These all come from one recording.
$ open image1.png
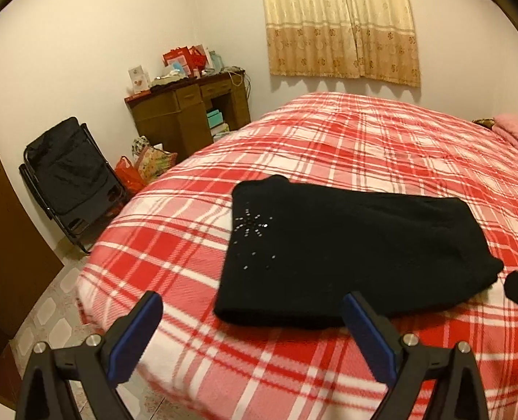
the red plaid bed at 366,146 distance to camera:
43.3 cm.
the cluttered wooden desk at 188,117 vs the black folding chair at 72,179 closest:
The black folding chair.
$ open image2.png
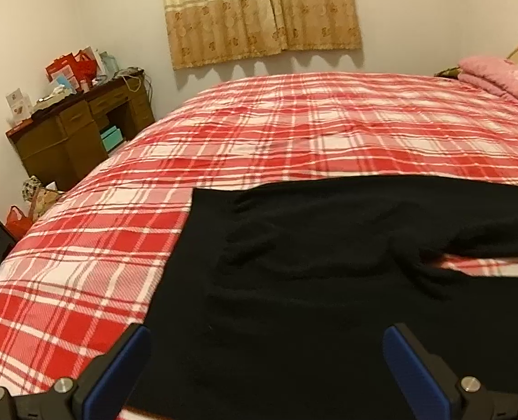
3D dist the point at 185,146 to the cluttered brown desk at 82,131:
141.4 cm.
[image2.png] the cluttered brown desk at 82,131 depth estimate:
146.9 cm.
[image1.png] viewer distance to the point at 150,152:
157.9 cm.
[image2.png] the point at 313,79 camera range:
108.0 cm.
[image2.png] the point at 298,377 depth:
15.6 cm.
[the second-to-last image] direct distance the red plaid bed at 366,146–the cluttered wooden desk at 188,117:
146.3 cm.
